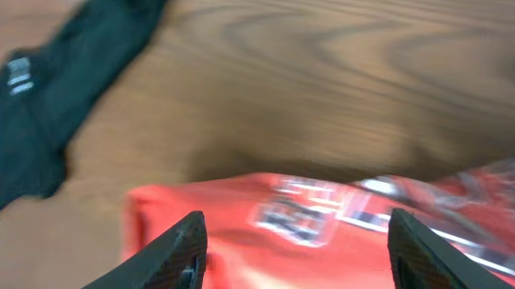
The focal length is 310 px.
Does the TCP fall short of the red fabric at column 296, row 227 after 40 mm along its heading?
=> yes
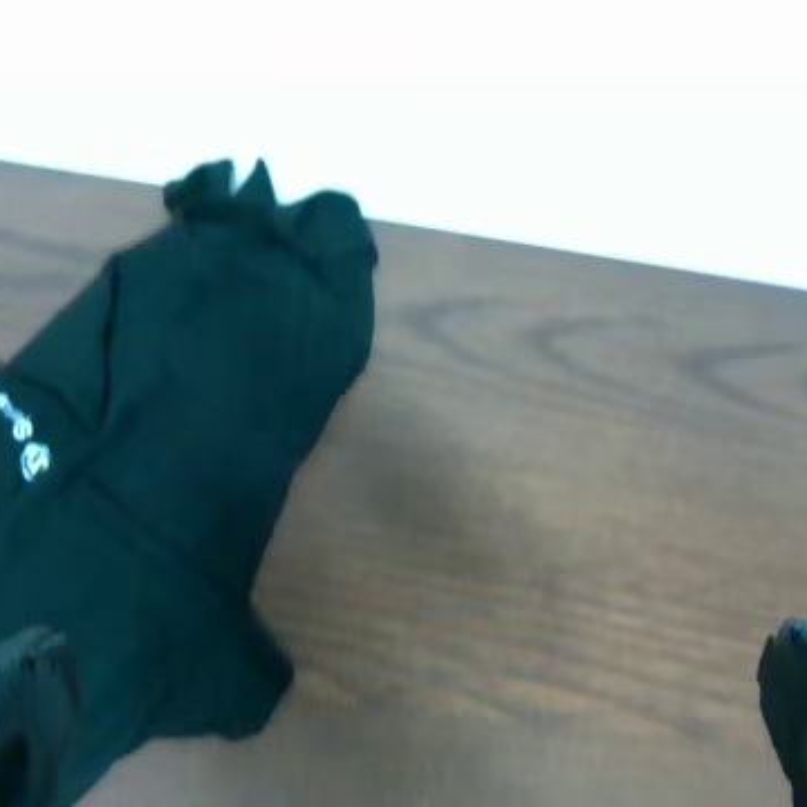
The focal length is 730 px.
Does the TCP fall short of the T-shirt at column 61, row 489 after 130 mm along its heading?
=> yes
